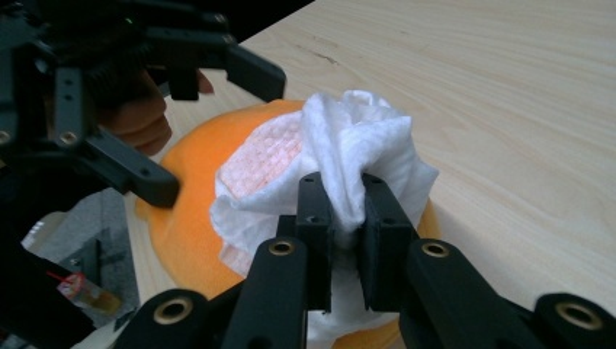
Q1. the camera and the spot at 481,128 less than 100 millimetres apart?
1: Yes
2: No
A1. 2

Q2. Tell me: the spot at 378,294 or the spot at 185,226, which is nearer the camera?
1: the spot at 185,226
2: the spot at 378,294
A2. 2

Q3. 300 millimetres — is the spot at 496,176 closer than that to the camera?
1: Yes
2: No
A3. 1

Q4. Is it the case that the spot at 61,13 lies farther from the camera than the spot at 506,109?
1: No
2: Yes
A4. 1

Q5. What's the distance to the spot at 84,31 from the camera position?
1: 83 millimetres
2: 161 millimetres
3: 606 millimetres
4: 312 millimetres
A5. 2

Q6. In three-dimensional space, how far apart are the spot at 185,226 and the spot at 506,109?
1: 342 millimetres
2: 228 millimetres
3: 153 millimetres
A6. 2

